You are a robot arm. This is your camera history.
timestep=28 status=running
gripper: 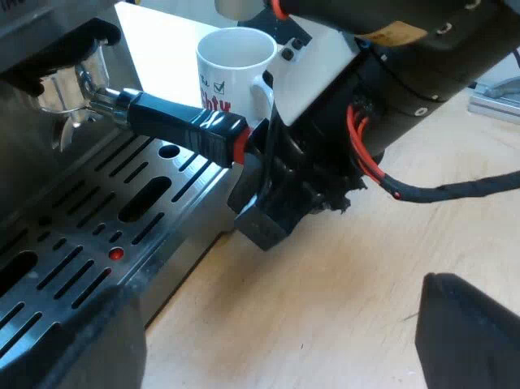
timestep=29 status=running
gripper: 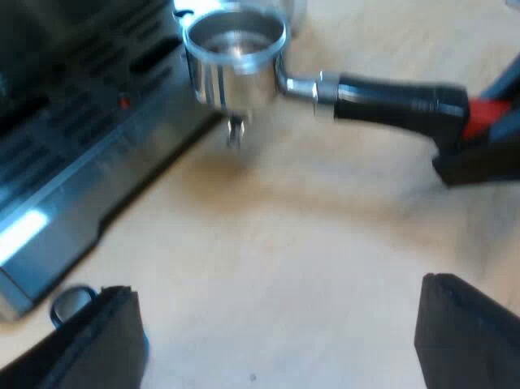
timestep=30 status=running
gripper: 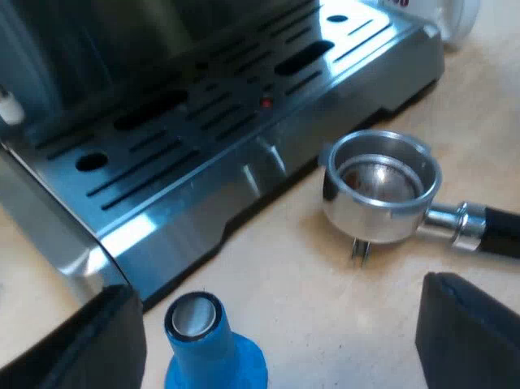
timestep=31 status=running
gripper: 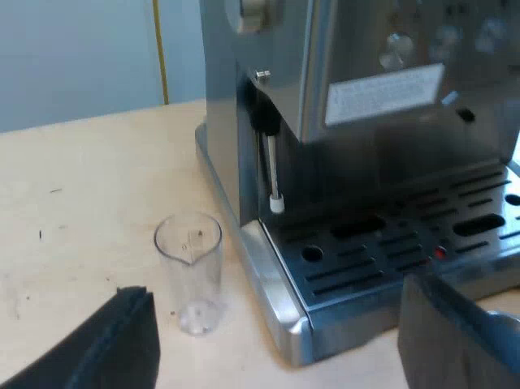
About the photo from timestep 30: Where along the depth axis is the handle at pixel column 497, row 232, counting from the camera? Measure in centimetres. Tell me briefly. 26.4 cm or so.
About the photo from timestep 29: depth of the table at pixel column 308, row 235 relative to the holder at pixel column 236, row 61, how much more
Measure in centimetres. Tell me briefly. 8.9 cm behind.
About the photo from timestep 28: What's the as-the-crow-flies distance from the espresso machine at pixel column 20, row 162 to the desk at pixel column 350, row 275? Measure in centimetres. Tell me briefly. About 27.3 cm apart.
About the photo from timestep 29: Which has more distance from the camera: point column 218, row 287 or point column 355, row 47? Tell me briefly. The farther one is point column 355, row 47.
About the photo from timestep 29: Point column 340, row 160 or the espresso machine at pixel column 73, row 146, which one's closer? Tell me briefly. The espresso machine at pixel column 73, row 146, it seems.
